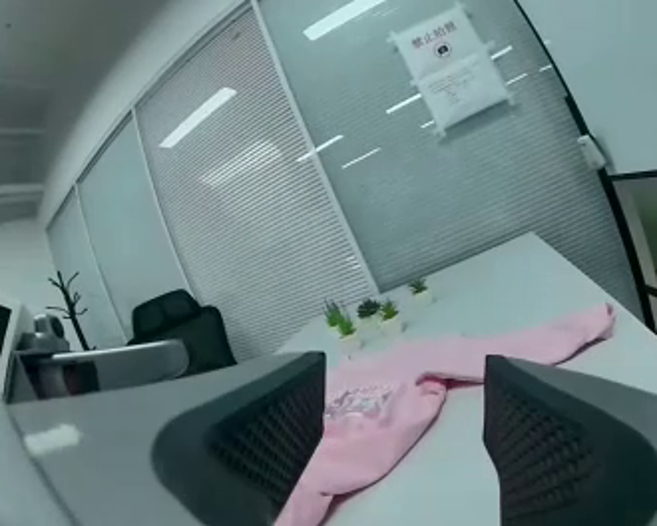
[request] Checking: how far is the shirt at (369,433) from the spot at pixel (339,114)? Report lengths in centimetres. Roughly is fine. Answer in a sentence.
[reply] distance from the shirt at (369,433) to the spot at pixel (339,114) is roughly 118 centimetres
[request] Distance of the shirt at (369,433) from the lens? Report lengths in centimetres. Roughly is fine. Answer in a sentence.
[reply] The depth of the shirt at (369,433) is 41 centimetres.
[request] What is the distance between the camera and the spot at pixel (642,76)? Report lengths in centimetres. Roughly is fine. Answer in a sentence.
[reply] Looking through the camera, the spot at pixel (642,76) is about 35 centimetres away.
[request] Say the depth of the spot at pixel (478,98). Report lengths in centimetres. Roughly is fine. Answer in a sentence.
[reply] The z-distance from the camera to the spot at pixel (478,98) is 93 centimetres.
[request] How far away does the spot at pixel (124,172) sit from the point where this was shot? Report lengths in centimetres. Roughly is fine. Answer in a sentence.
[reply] Relative to the camera, the spot at pixel (124,172) sits at a depth of 194 centimetres.
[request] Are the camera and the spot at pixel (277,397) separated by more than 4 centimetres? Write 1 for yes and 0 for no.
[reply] 1
